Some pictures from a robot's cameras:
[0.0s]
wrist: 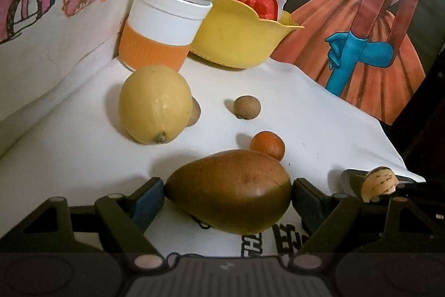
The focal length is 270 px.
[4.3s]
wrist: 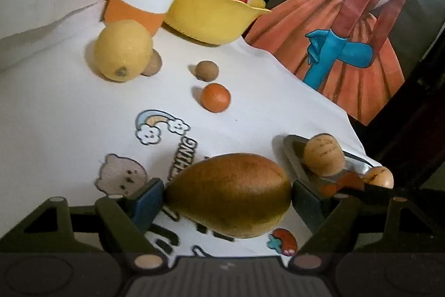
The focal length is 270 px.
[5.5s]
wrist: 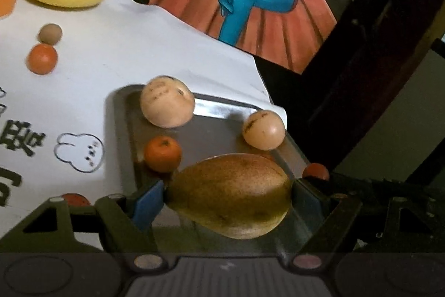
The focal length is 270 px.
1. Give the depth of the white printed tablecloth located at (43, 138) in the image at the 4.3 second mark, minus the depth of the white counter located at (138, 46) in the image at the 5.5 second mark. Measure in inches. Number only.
-8.4
